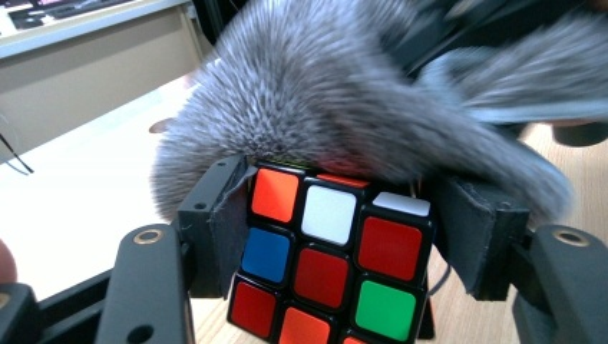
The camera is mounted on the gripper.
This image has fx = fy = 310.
What's the distance between the grey knitted cloth near <323, 93> and the spot at pixel <449, 39>? -> Close to 1.7 inches.
Of the spot at pixel <43, 327> and the grey knitted cloth near <323, 93>, which is a longer way from the camera? -> That's the grey knitted cloth near <323, 93>.
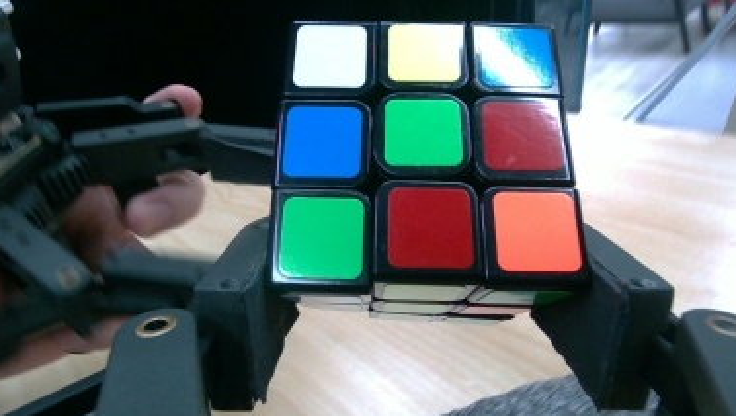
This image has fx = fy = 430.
What's the distance between the spot at pixel <155, 266> and the cube near <428, 155>? -> Close to 3.4 inches.
Of the spot at pixel <559, 401> and the cube near <428, 155>, which is a longer way from the camera? -> That's the spot at pixel <559, 401>.
